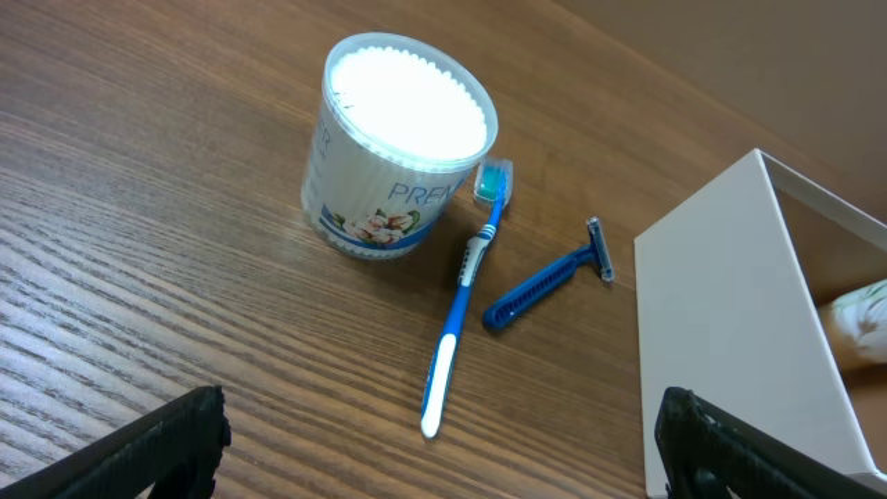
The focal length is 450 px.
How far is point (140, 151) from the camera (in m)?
0.220
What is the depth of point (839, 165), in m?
0.619
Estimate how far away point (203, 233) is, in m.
0.211
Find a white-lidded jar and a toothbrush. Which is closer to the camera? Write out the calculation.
White-lidded jar: at (408, 124), depth ≈ 19.2 cm
Toothbrush: at (494, 173), depth ≈ 30.5 cm
Comparison: 19.2 < 30.5
Closer: white-lidded jar
